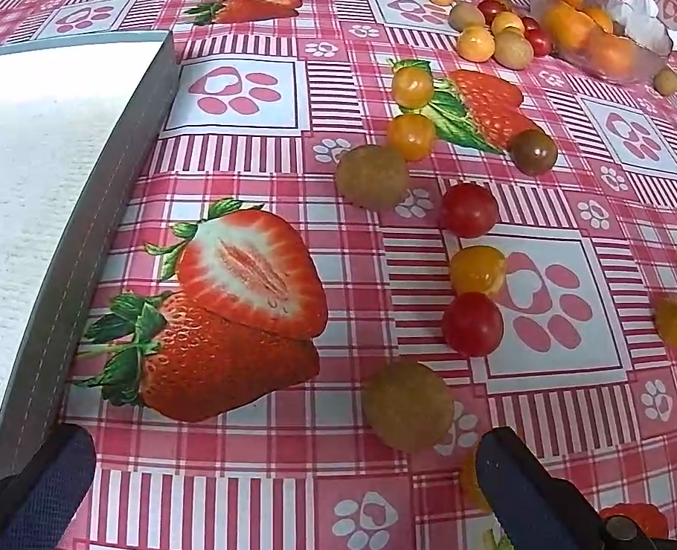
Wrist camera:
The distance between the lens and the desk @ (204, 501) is 118 millimetres.
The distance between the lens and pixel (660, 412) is 149 millimetres.
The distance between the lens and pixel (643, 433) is 144 millimetres.
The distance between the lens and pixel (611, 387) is 154 millimetres.
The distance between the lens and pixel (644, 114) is 273 millimetres.
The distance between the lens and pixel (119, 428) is 125 millimetres.
